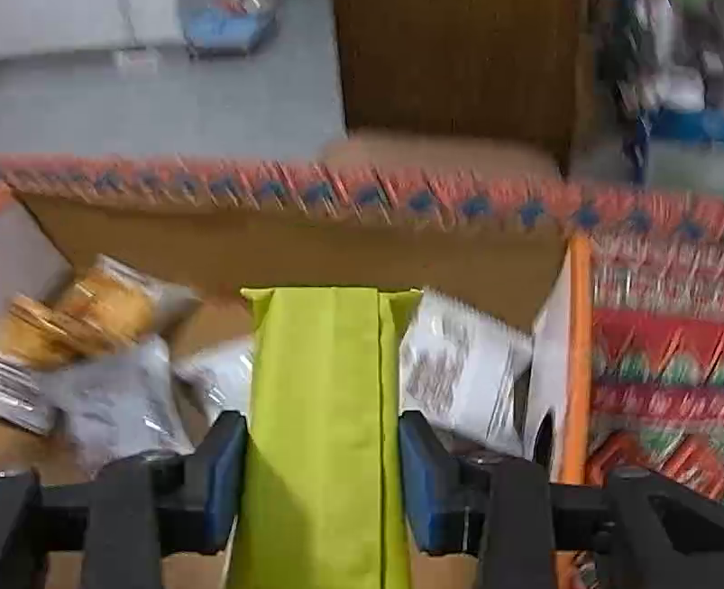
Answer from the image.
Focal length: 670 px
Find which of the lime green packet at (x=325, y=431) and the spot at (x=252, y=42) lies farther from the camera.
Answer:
spot at (x=252, y=42)
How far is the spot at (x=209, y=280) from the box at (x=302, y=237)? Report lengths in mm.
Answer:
67
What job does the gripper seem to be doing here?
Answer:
It seems to be moving a packet into or out of a box.
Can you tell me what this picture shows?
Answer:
A two-jawed gripper holds a lime green packet above an open cardboard box with several other packets inside, next to a colourful patterned fabric.
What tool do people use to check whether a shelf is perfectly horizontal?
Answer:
A spirit level
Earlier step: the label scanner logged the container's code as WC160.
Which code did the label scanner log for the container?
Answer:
WC160
